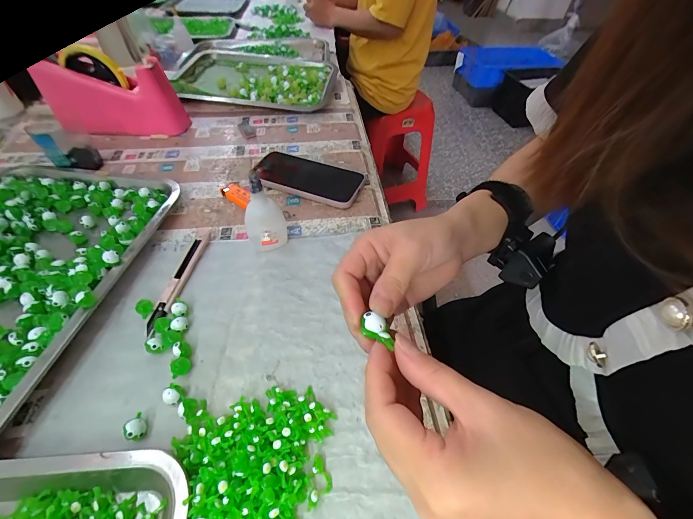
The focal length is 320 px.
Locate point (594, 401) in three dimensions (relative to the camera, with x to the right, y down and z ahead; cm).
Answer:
(16.9, 9.7, 21.7)

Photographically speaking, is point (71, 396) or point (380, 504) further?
point (71, 396)

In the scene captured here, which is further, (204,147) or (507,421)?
(204,147)

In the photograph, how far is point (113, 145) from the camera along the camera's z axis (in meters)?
0.54

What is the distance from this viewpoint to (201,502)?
20.5 centimetres

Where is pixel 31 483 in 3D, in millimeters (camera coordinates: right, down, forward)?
(-220, 157, 223)

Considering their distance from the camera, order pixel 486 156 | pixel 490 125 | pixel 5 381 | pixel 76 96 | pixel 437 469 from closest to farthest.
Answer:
pixel 437 469
pixel 5 381
pixel 76 96
pixel 486 156
pixel 490 125

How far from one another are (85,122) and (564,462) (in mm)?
743

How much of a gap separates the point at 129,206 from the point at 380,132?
3.370ft

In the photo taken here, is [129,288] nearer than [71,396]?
No

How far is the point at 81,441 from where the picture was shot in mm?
256

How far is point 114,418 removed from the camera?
266mm

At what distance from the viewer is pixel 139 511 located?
8.74 inches

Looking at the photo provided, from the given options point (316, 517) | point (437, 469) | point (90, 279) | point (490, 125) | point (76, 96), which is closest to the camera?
point (437, 469)

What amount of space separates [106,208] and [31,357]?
0.20 metres

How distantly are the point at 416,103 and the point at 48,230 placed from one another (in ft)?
4.15

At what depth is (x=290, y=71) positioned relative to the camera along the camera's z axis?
657 mm

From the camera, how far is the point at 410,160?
72.51 inches

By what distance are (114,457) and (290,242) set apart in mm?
252

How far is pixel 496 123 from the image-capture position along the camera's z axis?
2388 mm

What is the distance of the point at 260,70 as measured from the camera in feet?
2.29

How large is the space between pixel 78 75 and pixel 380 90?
0.88 metres

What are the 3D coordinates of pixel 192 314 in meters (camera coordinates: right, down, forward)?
(-0.157, 0.056, 0.327)
